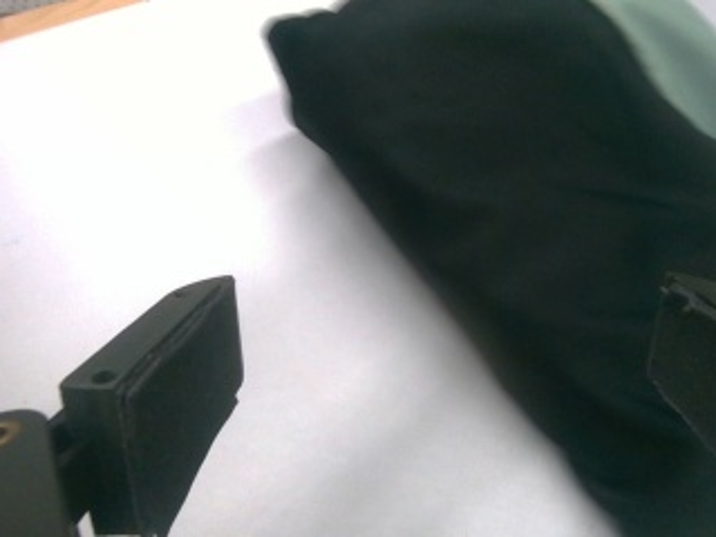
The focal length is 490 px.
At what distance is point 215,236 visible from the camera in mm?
215

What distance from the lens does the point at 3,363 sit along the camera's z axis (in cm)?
18.3

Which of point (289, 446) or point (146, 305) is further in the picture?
point (146, 305)

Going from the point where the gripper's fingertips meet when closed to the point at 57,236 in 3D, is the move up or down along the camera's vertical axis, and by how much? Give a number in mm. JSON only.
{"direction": "up", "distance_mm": 22}

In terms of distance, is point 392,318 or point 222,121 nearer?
point 392,318

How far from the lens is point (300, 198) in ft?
0.745

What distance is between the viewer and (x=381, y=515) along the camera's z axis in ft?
0.467

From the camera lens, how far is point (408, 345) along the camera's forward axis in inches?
6.93

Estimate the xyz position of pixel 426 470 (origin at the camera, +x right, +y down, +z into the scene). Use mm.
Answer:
(21, 63, 148)

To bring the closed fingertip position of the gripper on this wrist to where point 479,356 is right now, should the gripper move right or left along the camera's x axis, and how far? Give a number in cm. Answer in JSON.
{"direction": "right", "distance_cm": 2.6}

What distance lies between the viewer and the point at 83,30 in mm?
339

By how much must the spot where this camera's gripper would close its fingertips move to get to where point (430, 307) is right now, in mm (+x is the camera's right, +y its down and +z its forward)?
(10, 8, 73)

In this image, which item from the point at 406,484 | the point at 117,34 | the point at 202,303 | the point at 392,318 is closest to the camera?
the point at 202,303

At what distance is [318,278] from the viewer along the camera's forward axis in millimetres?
198

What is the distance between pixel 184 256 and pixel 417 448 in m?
0.124

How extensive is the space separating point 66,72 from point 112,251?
0.533 feet

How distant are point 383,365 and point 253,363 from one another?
4.6 cm

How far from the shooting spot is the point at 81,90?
0.959 feet

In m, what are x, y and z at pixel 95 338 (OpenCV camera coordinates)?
(-0.097, 0.026, 0.187)

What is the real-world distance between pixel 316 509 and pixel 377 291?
80 mm

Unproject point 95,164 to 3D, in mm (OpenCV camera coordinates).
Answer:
(-129, -51, 250)

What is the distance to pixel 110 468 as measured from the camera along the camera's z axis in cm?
6.5

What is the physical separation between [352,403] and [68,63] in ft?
0.943

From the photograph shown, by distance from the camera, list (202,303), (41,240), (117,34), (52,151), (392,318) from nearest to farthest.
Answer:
(202,303) < (392,318) < (41,240) < (52,151) < (117,34)

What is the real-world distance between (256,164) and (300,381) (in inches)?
4.72

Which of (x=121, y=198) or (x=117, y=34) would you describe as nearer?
(x=121, y=198)

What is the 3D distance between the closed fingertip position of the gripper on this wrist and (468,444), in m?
0.065
